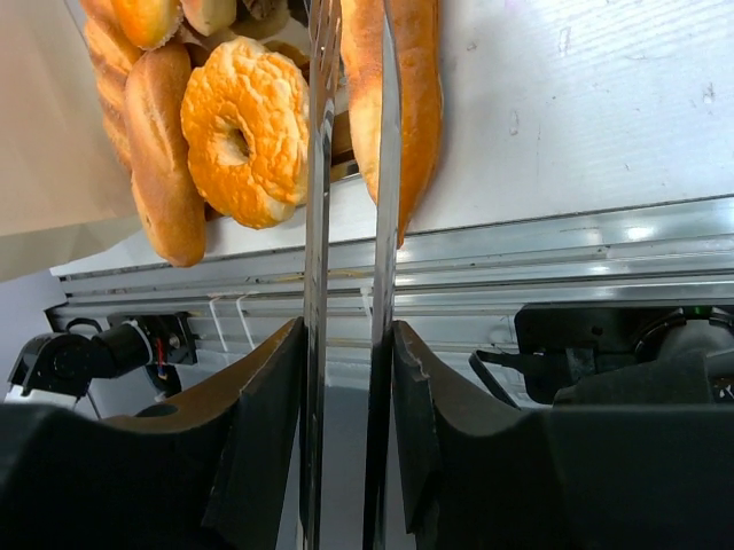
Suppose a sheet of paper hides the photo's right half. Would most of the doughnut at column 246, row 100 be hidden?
No
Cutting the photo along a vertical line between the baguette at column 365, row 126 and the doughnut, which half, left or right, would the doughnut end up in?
Left
